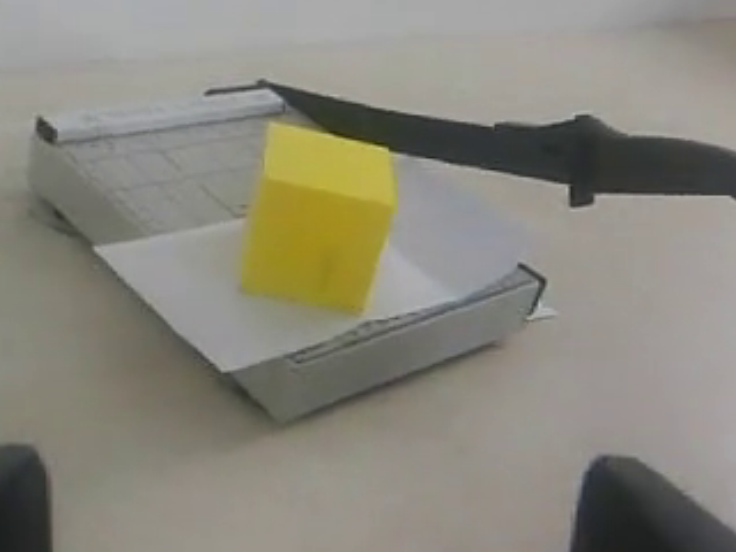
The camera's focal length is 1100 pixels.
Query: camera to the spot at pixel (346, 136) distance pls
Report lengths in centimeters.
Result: approx. 67.9 centimeters
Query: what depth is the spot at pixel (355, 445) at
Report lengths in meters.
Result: approx. 0.500 meters
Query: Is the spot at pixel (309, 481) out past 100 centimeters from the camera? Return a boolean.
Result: false
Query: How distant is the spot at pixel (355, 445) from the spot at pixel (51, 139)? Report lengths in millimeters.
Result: approx. 232 millimeters
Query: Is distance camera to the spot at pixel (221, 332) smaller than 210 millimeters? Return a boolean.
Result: false
